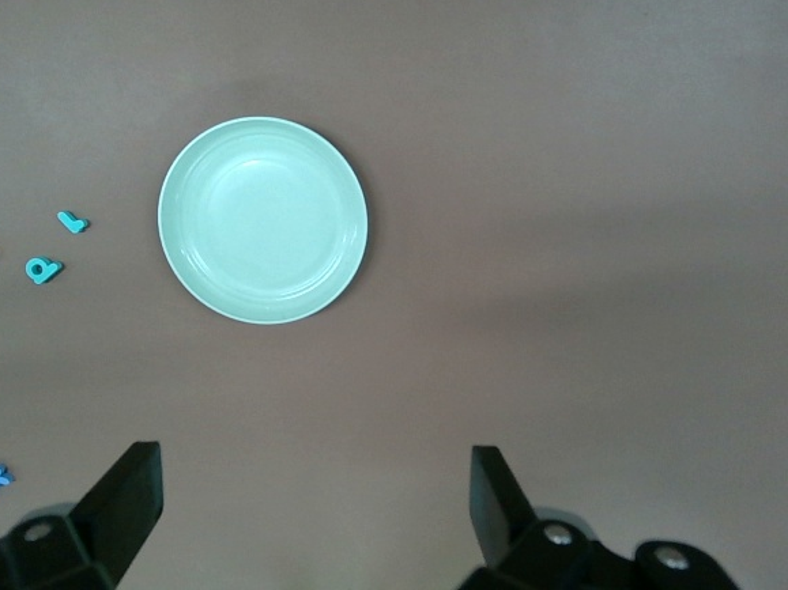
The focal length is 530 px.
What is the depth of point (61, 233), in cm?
53.0
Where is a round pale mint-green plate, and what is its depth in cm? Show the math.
Position in the image: (263, 212)
Opposite edges: (158, 220), (366, 220)
Size in pixels = 366 − 158 = 208 px
Actual size ≈ 19.7 cm
Depth = focal length × actual size / size in pixels = 530 × 19.7 / 208 = 50.2 cm
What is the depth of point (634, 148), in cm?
50.0
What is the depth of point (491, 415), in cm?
57.0
